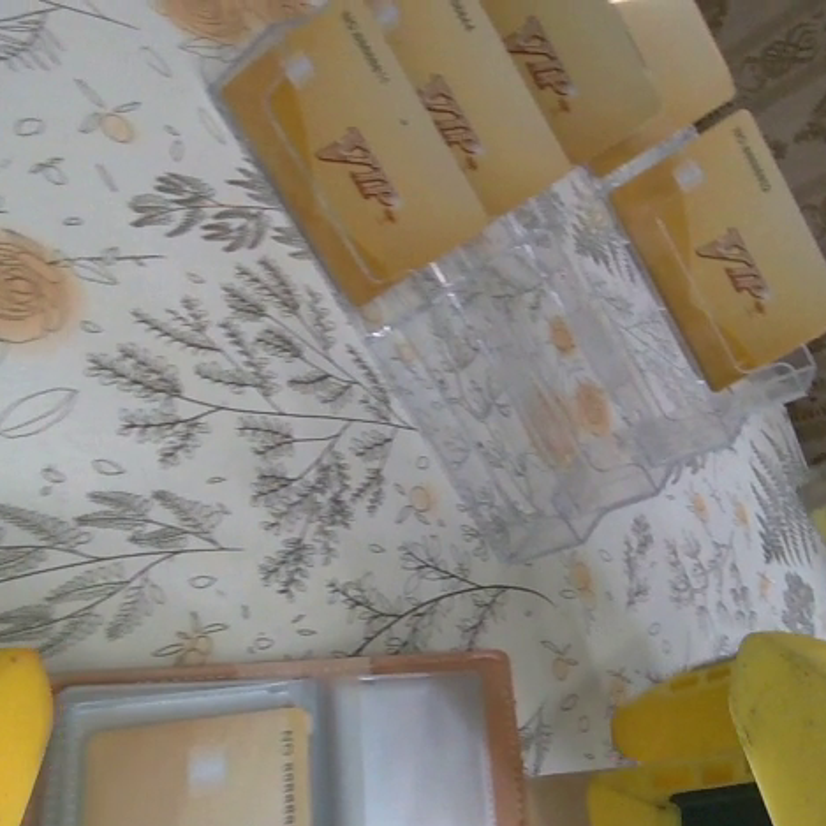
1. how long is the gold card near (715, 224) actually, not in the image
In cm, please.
Maybe 8.3 centimeters.
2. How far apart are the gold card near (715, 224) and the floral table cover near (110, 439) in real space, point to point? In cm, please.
Looks like 21.6 centimeters.
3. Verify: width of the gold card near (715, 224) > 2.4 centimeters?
Yes
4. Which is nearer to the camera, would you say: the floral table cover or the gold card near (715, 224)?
The floral table cover.
